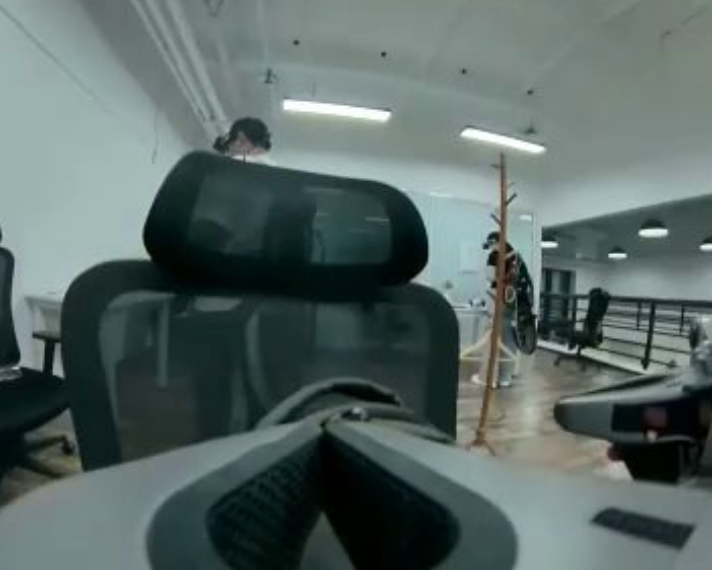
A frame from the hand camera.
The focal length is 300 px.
The estimated depth of the surface at (534, 31) from the camera is two hundred forty-three centimetres.
The estimated depth of the surface at (175, 59) from the camera is one hundred eighty-four centimetres.
The estimated depth of the surface at (291, 80) from the camera is three hundred twenty-nine centimetres.
The estimated depth of the surface at (108, 63) from the camera is one hundred forty-seven centimetres.
The estimated depth of the surface at (55, 380) from the camera is eighty-eight centimetres.
The estimated depth of the surface at (398, 238) from the camera is forty-two centimetres.
In camera coordinates, the surface at (134, 55) has a depth of one hundred seventy-seven centimetres.
The 3D distance between the surface at (398, 238) and the surface at (55, 380) comes to one hundred forty-one centimetres.
